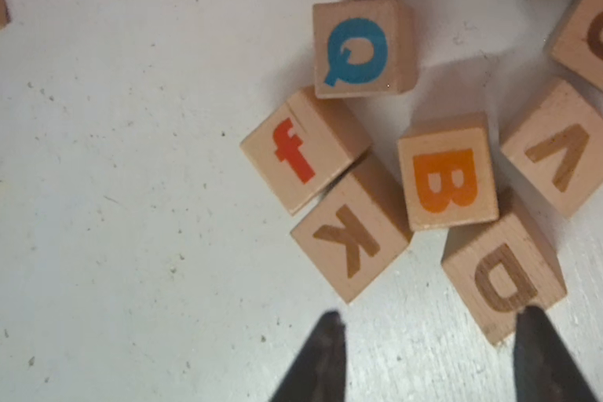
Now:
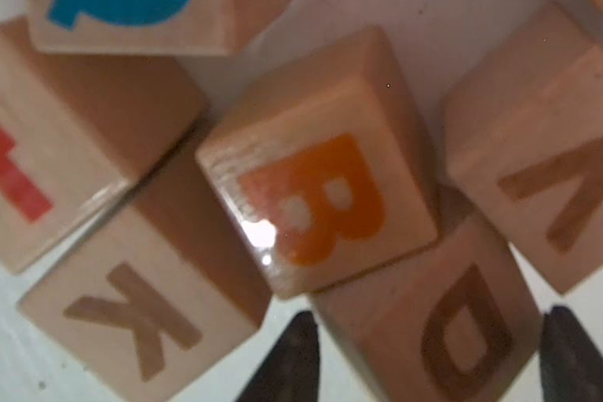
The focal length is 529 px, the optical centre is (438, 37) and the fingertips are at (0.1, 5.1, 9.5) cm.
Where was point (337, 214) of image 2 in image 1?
[454, 188]
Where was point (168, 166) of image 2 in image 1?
[366, 158]
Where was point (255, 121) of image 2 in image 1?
[423, 133]
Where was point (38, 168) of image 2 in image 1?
[310, 155]
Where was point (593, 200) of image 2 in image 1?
[574, 160]
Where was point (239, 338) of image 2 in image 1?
[399, 250]
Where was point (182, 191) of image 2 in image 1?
[373, 169]
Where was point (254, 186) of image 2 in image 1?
[419, 164]
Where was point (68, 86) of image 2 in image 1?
[327, 115]
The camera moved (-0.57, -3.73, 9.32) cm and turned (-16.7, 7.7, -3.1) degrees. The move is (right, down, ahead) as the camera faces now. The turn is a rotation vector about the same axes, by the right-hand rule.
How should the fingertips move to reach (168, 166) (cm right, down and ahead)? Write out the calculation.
In image 1: (366, 158)
Lens distortion: small
With the camera's turn undone = (366, 158) rotated by (16.7, -7.7, 3.1) degrees = (291, -3)
Parallax in y = -3 - 166 = -169 px
Pixels from centre = -3 - 37 = -40 px
Depth = (focal length * move down - pixels from centre * move ahead) / parallax = (529 * (-3.73) - (-40) * 9.32) / (-169) = (-1973.17 - (-372.8)) / (-169) = -1600.37 / (-169) = 9.5 cm
Right of the camera: about -4.8 cm
Down from the camera: about 2.1 cm
Offset = (right, down, depth) - fingertips = (-4.8, 2.1, 9.5) - (0.1, 5.1, 9.5) = (-4.9, -3.0, 0.0) cm
Is that point where the fingertips would close? no
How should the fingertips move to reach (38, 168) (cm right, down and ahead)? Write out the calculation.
In image 1: (310, 155)
Lens distortion: small
With the camera's turn undone = (310, 155) rotated by (16.7, -7.7, 3.1) degrees = (233, -9)
Parallax in x = 233 - 38 = 195 px
Pixels from centre = 233 - 438 = -205 px
Depth = (focal length * move right - pixels from centre * move ahead) / parallax = (529 * (-0.57) - (-205) * 9.32) / 195 = (-301.53 - (-1910.6)) / 195 = 1609.07 / 195 = 8.3 cm
Right of the camera: about -6.3 cm
Down from the camera: about 1.9 cm
Offset = (right, down, depth) - fingertips = (-6.3, 1.9, 8.3) - (0.1, 5.1, 9.5) = (-6.4, -3.2, -1.2) cm
Is that point where the fingertips would close? no
